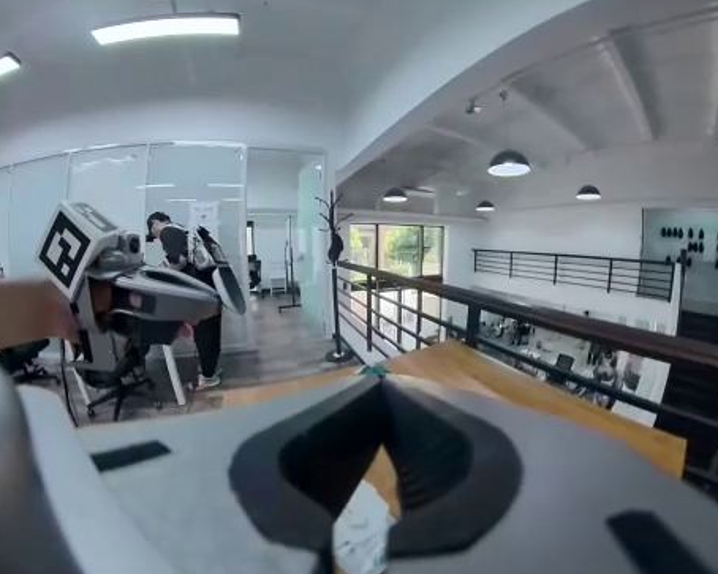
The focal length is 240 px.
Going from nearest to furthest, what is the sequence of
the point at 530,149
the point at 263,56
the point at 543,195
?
the point at 263,56 < the point at 530,149 < the point at 543,195

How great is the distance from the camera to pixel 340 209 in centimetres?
584.9

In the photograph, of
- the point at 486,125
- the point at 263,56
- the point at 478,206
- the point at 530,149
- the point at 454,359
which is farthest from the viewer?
the point at 478,206

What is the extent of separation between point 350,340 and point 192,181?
101.62 inches

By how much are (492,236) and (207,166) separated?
316.57 inches

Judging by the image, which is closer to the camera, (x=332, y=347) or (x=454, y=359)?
(x=454, y=359)

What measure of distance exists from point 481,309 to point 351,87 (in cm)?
287.2

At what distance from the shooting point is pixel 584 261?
463.8 cm

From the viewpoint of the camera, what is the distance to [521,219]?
20.384 feet

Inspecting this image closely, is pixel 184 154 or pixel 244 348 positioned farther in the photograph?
pixel 244 348

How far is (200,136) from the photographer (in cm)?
214.4

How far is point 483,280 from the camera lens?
7784 mm

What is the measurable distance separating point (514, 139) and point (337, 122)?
13.522ft

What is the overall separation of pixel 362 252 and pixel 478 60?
6.35 meters

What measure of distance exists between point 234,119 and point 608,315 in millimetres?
8364

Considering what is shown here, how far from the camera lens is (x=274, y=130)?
95.60 inches

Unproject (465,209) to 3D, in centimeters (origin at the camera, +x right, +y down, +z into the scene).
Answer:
(344.9, -249.6, 695.9)

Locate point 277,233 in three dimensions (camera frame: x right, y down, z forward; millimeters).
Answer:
(-1984, -1268, 5581)

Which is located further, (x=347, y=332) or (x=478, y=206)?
(x=478, y=206)

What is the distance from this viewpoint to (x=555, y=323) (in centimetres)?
72.5

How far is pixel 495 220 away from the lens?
23.082 feet

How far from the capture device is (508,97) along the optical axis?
105.73 inches

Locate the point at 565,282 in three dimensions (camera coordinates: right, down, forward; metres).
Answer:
(5.662, 0.004, 5.178)
